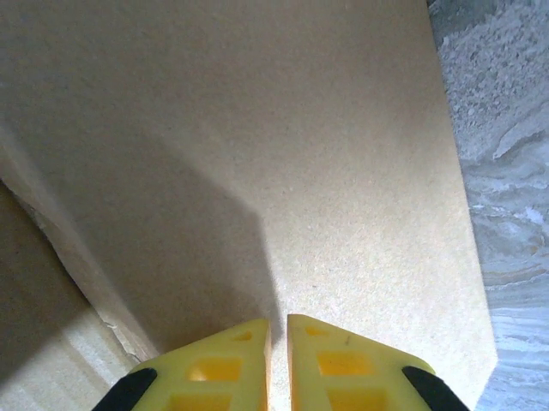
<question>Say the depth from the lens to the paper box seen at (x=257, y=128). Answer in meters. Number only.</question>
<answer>0.091</answer>
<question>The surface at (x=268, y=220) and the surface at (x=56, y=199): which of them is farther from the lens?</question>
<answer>surface at (x=268, y=220)</answer>
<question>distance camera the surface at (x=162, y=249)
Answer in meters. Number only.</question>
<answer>0.078</answer>
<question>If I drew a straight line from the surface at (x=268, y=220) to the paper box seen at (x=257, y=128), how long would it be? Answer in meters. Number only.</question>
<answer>0.026</answer>
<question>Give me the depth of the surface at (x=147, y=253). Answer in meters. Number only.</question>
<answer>0.076</answer>
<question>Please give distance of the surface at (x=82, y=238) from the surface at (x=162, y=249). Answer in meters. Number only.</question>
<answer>0.017</answer>
